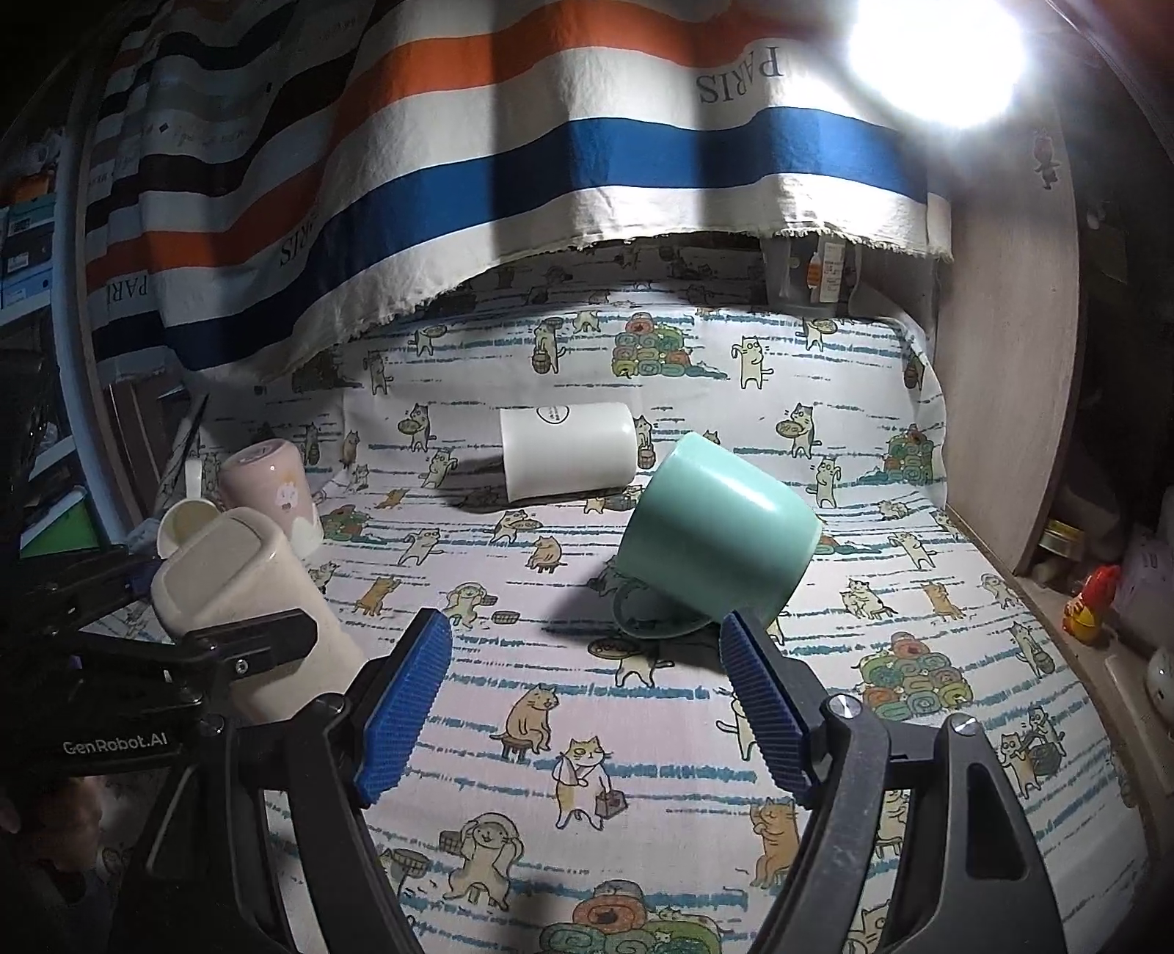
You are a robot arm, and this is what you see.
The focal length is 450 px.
> Depth-wise, the green cup at column 719, row 538 or the striped cloth at column 307, row 170: which comes first?
green cup
> Determine whether the white cup at column 577, row 448 is wider than 20 cm. Return a boolean.
False
> Can you tell me which is farther away, the white cup at column 577, row 448 or the cat-print cloth at column 585, row 796?
white cup
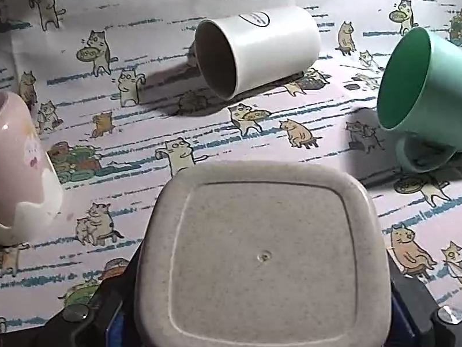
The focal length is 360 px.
> Depth-wise, the white cup at column 250, row 51 or the green mug: which comes first?
green mug
